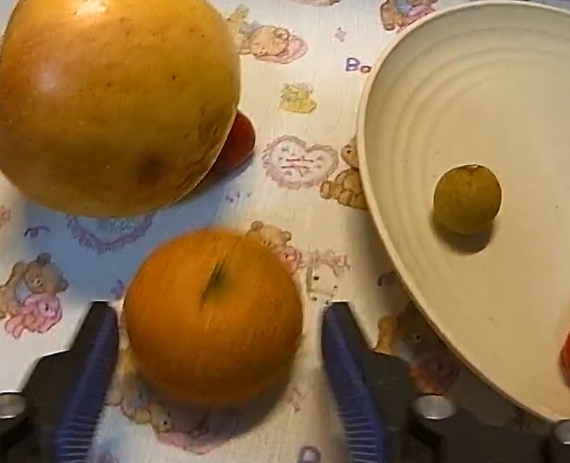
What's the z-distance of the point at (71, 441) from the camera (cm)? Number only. 7.4
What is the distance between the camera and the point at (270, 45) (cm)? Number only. 22.2
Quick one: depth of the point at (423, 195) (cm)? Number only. 17.0
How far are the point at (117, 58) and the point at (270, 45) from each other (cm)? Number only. 12.7
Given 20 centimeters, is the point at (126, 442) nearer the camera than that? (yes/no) Yes.
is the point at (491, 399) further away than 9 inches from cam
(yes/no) No.
